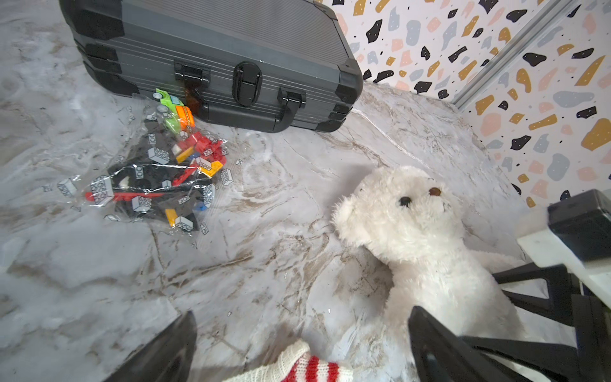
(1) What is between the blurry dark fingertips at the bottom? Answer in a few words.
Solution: Striped red and white fabric
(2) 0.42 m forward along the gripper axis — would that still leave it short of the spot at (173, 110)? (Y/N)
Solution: N
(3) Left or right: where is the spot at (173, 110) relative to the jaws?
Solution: left
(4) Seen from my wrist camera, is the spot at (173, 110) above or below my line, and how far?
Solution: 0.063 m up
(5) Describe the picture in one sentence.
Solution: A grey hard case, a clear bag of colorful small pieces, a white plush toy and some striped fabric lie on a marble-patterned surface, with black gripper parts at the edges.
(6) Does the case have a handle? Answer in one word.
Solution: Yes
